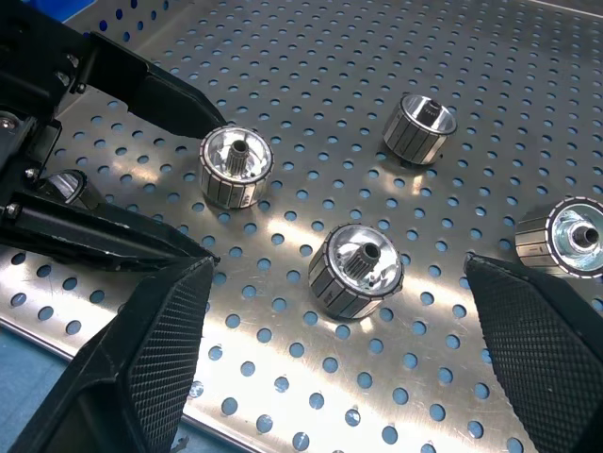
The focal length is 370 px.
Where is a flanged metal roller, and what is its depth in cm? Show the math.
Pixel: (356, 269)
Edges: (316, 298), (390, 242)
Apparent size = √((390 − 316)² + (298 − 242)²) = 93 px
Physical size ≈ 4.4 cm
Distance from the camera = focal length × physical size ÷ apparent size = 370 × 4.4 ÷ 93 = 17.5 cm
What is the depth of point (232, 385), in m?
0.16
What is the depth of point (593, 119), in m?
0.29
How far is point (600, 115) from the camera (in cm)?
29.3
